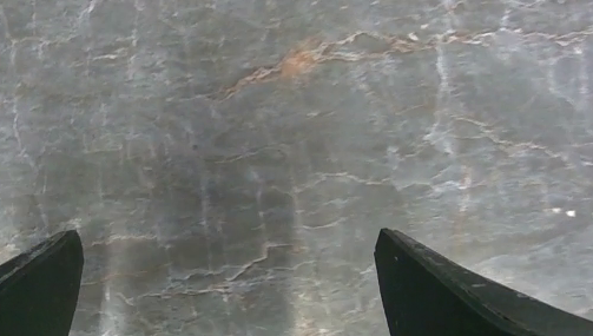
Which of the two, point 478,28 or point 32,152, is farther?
point 478,28

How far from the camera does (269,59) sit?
0.199 m

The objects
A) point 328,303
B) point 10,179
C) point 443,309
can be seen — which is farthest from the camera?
point 328,303

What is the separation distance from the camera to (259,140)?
19.5cm

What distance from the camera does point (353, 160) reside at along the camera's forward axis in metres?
0.206

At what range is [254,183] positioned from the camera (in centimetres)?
19.3

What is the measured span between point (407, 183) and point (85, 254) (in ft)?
0.416

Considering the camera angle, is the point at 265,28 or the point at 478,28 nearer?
the point at 265,28

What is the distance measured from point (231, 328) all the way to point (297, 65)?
0.103m

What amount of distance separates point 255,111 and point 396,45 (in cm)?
6.6

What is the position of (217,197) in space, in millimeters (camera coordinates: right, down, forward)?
(-30, 11, 188)

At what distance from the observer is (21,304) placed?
10.0 cm

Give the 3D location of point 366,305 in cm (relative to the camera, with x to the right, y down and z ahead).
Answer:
(2.6, 5.4, 20.1)

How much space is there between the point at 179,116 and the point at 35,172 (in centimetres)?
5.5

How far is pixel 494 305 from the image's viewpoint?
0.095 metres

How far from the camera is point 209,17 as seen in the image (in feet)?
0.635

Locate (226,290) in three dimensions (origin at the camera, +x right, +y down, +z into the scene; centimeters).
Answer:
(-2.6, 4.5, 18.6)

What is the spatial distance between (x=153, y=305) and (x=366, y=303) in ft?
0.267

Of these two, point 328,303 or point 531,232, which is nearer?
point 328,303

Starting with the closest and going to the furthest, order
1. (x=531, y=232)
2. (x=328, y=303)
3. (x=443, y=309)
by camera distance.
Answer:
(x=443, y=309) < (x=328, y=303) < (x=531, y=232)

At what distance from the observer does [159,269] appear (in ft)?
0.588

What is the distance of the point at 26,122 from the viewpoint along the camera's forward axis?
170 mm

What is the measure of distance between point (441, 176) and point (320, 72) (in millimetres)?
65
